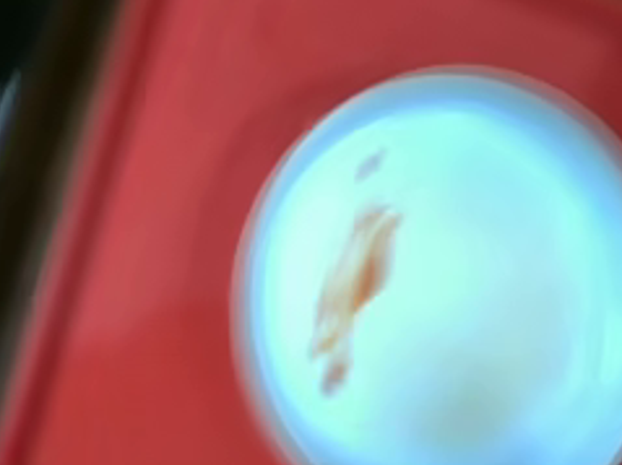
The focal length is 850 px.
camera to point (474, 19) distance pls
Approx. 364 millimeters.
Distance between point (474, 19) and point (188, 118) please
Approx. 132 millimeters.
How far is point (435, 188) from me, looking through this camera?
Approx. 348 millimeters.
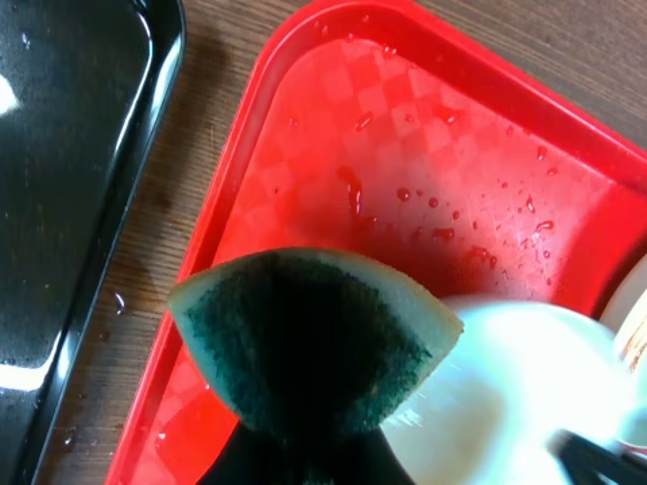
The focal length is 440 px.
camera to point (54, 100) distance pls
Approx. 144 millimeters.
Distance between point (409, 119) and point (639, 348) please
Approx. 223 millimeters.
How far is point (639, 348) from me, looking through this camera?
Approx. 280 millimeters.
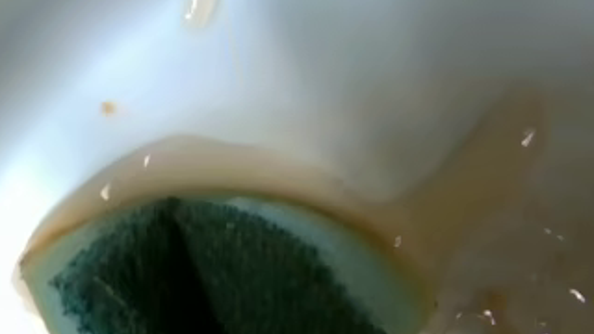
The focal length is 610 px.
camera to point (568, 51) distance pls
Approx. 82 millimeters.
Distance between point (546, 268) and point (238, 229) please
Approx. 48 millimeters.
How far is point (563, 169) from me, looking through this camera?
Approx. 89 millimeters.
